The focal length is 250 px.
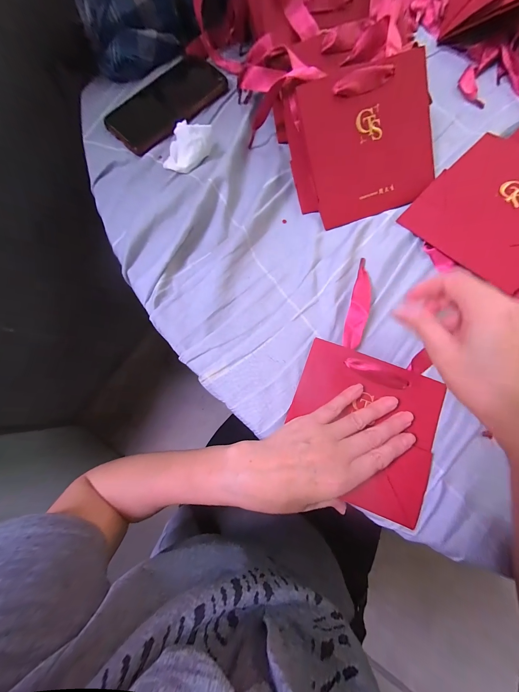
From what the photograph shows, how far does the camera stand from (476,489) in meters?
0.233

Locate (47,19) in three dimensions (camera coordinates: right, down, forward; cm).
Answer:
(-26.1, -40.2, 30.9)

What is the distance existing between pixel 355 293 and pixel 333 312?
3.1 centimetres

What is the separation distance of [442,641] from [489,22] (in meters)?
1.502

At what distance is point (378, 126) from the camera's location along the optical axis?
0.898 ft

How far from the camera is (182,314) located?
0.278m

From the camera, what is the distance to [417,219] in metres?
0.287

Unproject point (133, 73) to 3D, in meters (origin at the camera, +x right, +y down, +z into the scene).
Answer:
(-0.169, -0.367, 0.338)

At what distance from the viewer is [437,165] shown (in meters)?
0.317

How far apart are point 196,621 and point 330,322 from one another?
27.2 centimetres

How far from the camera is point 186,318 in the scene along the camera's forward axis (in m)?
0.276

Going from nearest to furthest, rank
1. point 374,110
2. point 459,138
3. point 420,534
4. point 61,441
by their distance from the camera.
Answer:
point 420,534 → point 374,110 → point 459,138 → point 61,441

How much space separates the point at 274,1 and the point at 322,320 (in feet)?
1.175

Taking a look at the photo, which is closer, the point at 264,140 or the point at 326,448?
the point at 326,448

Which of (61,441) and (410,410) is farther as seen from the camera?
(61,441)

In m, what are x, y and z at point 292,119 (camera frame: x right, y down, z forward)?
(0.038, -0.254, 0.282)

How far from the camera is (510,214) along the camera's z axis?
25.5cm

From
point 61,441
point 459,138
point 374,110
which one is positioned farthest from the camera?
point 61,441

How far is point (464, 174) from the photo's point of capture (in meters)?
0.275

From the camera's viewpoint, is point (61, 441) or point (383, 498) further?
point (61, 441)

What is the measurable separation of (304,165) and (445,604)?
1.350m

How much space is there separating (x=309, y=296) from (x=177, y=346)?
0.511 ft

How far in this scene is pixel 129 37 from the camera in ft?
1.047
